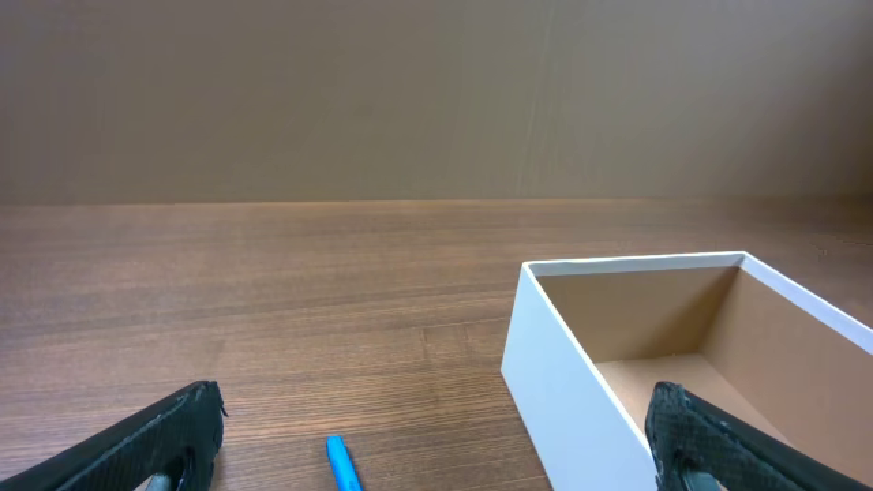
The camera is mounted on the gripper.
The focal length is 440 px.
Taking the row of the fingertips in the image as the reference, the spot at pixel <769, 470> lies below it.
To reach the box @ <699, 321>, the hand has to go right.
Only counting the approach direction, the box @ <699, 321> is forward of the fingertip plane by 22.8cm.
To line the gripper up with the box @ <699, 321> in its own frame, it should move 21.6cm right and 14.2cm down.
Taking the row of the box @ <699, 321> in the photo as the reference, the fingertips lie below it.
